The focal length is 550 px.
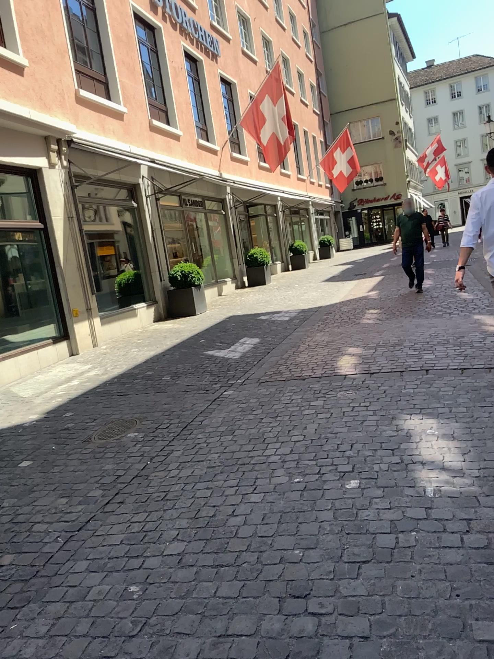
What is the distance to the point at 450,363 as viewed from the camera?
4910 mm

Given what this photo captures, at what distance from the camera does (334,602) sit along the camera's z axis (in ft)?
6.36

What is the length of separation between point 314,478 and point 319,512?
37 centimetres

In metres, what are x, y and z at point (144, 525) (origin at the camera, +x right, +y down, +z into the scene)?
(-0.52, 0.99, 2.77)

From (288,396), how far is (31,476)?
6.78 ft

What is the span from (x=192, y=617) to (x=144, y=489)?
129cm

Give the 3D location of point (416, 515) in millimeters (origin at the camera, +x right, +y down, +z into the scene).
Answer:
(748, 829, 2439)

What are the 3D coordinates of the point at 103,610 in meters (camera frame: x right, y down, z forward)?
(-0.56, 1.10, 2.14)

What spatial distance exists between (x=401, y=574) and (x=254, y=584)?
21.8 inches

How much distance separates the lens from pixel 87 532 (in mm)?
2803

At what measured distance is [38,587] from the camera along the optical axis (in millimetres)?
2398

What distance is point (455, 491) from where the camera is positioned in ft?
8.57

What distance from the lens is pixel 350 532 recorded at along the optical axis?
237 cm

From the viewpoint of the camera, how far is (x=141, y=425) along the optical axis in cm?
447

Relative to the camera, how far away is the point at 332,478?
292 cm

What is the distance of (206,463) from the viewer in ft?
11.3
